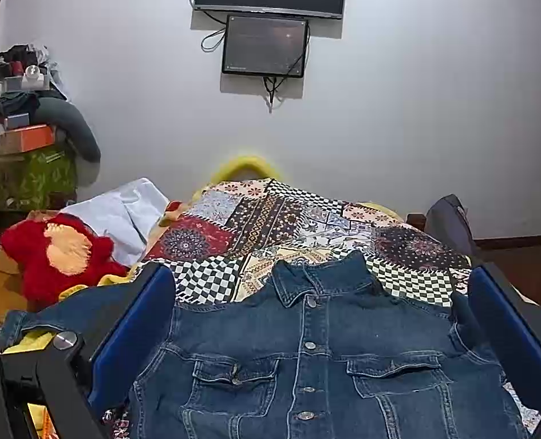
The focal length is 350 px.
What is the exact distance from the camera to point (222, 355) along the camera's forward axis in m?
0.519

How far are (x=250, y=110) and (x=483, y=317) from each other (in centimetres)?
172.9

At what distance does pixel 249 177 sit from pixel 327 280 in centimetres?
124.4

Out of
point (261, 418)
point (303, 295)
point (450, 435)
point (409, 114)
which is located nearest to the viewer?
point (450, 435)

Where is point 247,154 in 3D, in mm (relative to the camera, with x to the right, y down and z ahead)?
(-124, -335, 1797)

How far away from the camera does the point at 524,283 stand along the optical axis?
1601 millimetres

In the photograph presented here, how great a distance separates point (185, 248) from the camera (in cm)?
83.3

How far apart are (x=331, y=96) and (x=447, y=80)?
0.661 m

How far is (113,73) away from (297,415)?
183.9cm

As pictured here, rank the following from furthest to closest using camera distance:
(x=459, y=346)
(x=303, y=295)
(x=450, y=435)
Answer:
(x=303, y=295), (x=459, y=346), (x=450, y=435)

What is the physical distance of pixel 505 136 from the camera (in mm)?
1729

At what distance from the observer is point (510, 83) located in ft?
5.266

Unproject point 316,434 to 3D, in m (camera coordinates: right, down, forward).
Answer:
(0.035, 0.206, 0.287)

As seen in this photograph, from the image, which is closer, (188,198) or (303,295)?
(303,295)

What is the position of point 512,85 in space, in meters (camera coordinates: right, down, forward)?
(1.423, -0.760, 1.607)

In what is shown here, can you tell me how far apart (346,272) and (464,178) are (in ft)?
5.196

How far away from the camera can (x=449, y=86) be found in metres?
1.631

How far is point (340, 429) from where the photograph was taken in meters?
0.291

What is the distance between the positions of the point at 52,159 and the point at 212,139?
858 mm

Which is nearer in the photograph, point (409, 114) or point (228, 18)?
point (228, 18)

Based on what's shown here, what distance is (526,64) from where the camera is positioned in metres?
1.554

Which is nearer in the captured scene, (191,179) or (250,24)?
(250,24)

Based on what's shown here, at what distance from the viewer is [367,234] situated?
2.883 feet
